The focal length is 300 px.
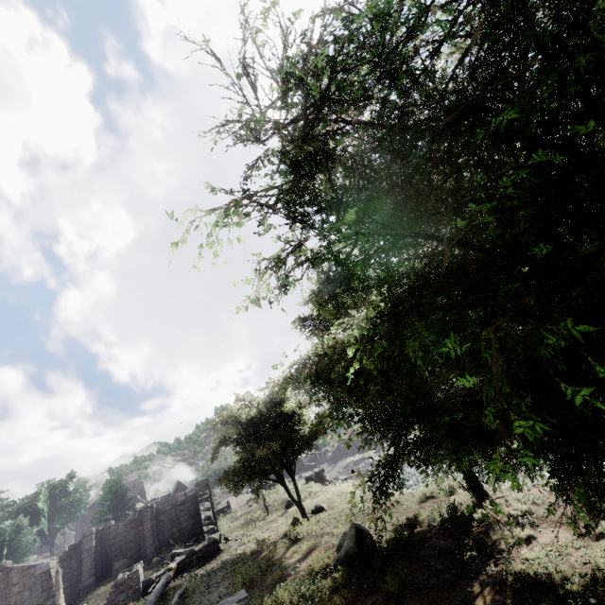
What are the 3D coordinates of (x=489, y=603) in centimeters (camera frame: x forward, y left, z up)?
(619, -382, -616)

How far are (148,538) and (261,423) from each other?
16.1 meters

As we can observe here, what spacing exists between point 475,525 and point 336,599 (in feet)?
17.4

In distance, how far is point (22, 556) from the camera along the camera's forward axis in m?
36.4

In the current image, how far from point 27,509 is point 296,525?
192 ft

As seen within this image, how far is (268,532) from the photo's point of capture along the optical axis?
20875mm

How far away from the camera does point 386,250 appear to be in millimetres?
2766

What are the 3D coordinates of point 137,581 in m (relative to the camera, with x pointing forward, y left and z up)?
(18.06, 9.85, -16.68)

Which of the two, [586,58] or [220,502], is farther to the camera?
[220,502]

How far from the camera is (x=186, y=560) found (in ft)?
63.4

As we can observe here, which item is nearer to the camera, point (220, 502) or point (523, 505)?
point (523, 505)

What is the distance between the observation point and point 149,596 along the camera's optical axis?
642 inches

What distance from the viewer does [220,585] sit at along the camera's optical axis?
15.1 metres

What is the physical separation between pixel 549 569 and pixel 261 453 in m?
14.5

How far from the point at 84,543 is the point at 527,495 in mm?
32019

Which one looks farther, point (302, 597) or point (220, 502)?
point (220, 502)

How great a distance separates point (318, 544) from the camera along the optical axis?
1402 centimetres

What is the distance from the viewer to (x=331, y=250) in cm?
271

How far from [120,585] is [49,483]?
49435 millimetres

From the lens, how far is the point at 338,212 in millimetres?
2365

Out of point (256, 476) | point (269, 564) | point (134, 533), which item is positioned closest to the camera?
point (269, 564)

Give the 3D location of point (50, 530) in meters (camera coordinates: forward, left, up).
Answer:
(48.25, 40.18, -36.41)

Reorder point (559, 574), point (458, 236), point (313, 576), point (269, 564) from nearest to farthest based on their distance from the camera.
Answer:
1. point (458, 236)
2. point (559, 574)
3. point (313, 576)
4. point (269, 564)
